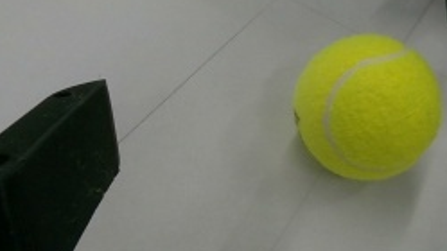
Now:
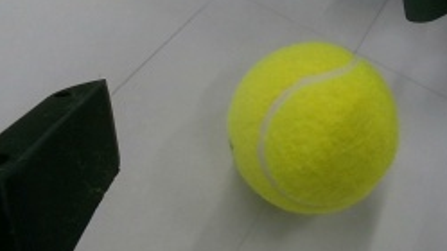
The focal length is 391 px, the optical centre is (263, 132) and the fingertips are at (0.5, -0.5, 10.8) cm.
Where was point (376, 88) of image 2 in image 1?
[424, 71]
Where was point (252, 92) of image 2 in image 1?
[319, 71]
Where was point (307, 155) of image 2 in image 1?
[367, 121]
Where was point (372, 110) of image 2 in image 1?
[421, 87]
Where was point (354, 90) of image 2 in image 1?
[407, 70]
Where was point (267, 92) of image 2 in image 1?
[333, 71]
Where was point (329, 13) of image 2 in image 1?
[374, 19]
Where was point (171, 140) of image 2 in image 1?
[238, 118]
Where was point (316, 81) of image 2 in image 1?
[375, 62]
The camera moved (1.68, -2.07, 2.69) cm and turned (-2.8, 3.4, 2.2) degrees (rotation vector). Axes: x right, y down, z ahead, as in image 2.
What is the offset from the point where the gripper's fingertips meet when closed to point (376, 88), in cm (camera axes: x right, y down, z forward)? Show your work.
Same point in image 1: (424, 71)
Lens distortion: small
Without the rotation = (424, 71) rotated by (2.8, -3.4, -2.2) degrees = (396, 47)
Parallax in y = 47 - 88 = -41 px
Pixels from centre = 47 - 132 = -85 px
Depth = (focal length * move down - pixels from centre * move ahead) / parallax = (391 * (-2.07) - (-85) * 2.69) / (-41) = (-809.37 - (-228.65)) / (-41) = -580.72 / (-41) = 14.2 cm
Right of the camera = (x - centre x) * depth / focal length = (376 - 263) * 14.2 / 391 = 4.1 cm
Down from the camera = (y - centre y) * depth / focal length = (88 - 132) * 14.2 / 391 = -1.6 cm
Offset = (right, down, depth) - fingertips = (4.1, -1.6, 14.2) - (0.5, -0.5, 10.8) = (3.6, -1.1, 3.4) cm
Is that point where the fingertips would close? no
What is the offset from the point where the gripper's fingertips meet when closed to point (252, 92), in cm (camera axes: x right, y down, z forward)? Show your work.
Same point in image 1: (319, 71)
Lens distortion: small
Without the rotation = (319, 71) rotated by (2.8, -3.4, -2.2) degrees = (293, 50)
Parallax in y = 50 - 92 = -42 px
Pixels from centre = 50 - 132 = -82 px
Depth = (focal length * move down - pixels from centre * move ahead) / parallax = (391 * (-2.07) - (-82) * 2.69) / (-42) = (-809.37 - (-220.58)) / (-42) = -588.79 / (-42) = 14.0 cm
Right of the camera = (x - centre x) * depth / focal length = (252 - 263) * 14.0 / 391 = -0.4 cm
Down from the camera = (y - centre y) * depth / focal length = (92 - 132) * 14.0 / 391 = -1.4 cm
Offset = (right, down, depth) - fingertips = (-0.4, -1.4, 14.0) - (0.5, -0.5, 10.8) = (-0.9, -0.9, 3.2) cm
Is that point where the fingertips would close? no
